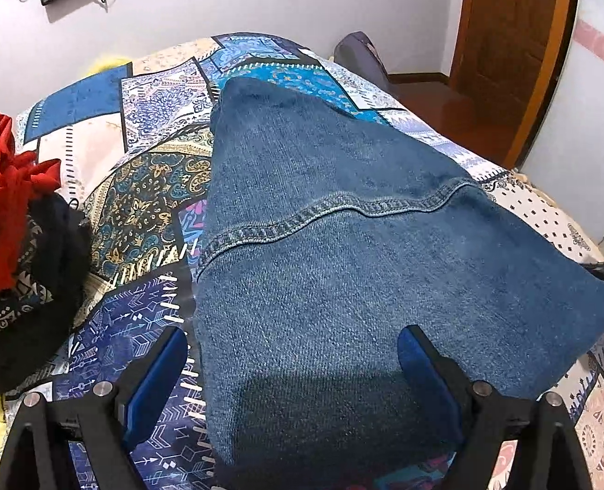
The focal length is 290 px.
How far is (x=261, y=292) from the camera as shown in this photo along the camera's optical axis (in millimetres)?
120

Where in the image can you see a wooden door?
(513, 47)

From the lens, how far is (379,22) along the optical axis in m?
1.213

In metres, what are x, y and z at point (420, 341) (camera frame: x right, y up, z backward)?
(0.043, -0.034, -0.092)

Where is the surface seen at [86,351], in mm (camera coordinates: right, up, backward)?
(-181, -89, -177)

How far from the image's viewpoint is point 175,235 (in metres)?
0.218

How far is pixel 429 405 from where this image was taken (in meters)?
0.076

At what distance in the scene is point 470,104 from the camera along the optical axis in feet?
4.945

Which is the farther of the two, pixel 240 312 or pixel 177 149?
pixel 177 149

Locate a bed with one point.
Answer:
(152, 176)

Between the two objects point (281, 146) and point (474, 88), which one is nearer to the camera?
point (281, 146)

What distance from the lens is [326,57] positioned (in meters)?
1.299

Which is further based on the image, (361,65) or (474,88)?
(474,88)

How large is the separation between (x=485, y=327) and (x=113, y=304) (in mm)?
249

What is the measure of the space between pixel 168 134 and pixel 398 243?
13.60 inches

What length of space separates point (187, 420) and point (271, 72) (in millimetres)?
480

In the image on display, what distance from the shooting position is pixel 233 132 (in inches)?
7.11

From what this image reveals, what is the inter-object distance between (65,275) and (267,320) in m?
0.227

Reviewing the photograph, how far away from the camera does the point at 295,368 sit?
0.327 ft
